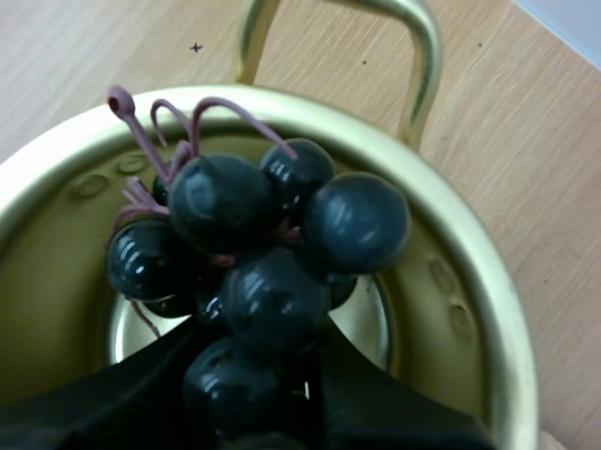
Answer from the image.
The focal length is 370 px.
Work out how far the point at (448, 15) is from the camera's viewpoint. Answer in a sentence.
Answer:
Along the camera's viewing axis, the point at (448, 15) is 17.2 cm out.
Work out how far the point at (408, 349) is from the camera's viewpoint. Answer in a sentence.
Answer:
Along the camera's viewing axis, the point at (408, 349) is 13.8 cm out.
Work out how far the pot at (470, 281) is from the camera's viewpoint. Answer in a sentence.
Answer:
Along the camera's viewing axis, the pot at (470, 281) is 9.3 cm out.
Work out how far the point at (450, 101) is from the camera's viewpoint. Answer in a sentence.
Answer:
Along the camera's viewing axis, the point at (450, 101) is 16.9 cm out.
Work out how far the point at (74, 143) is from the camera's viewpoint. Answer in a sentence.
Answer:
Along the camera's viewing axis, the point at (74, 143) is 9.6 cm out.
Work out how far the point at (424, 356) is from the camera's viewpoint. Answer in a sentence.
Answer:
Along the camera's viewing axis, the point at (424, 356) is 12.5 cm out.
